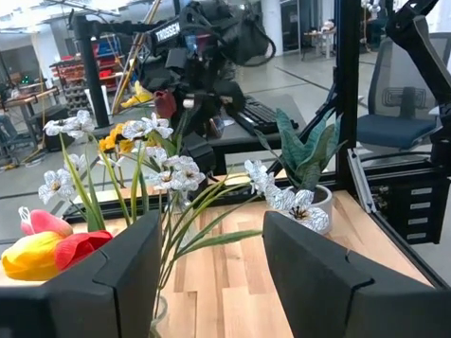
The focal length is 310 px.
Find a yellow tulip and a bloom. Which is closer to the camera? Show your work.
Yellow tulip: at (27, 258), depth ~ 19.1 cm
Bloom: at (60, 182), depth ~ 31.2 cm
Compare the depths: 19.1 < 31.2
Answer: yellow tulip
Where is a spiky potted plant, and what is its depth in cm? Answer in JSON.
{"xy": [303, 158], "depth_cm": 58.6}
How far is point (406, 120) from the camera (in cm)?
220.0
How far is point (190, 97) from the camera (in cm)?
58.0
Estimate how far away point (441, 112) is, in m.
0.689
